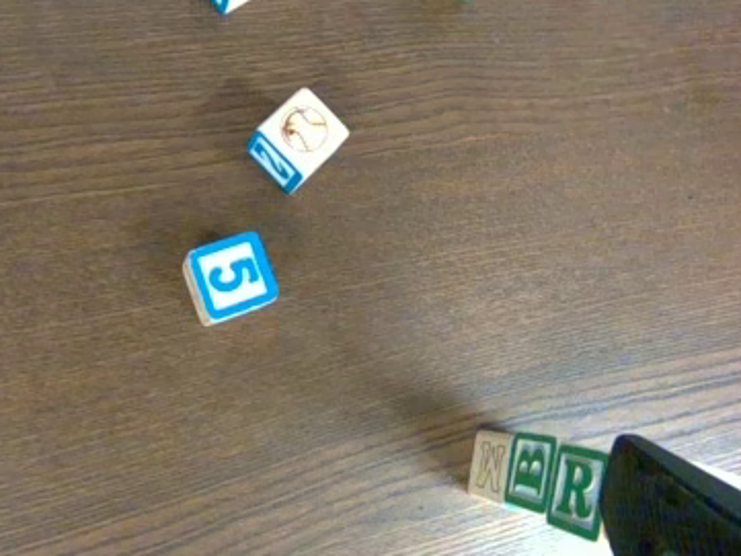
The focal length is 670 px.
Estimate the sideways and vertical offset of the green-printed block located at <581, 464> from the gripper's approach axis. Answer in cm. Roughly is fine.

11 centimeters to the right; 11 centimeters down.

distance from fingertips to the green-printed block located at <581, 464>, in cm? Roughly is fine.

19 centimeters.

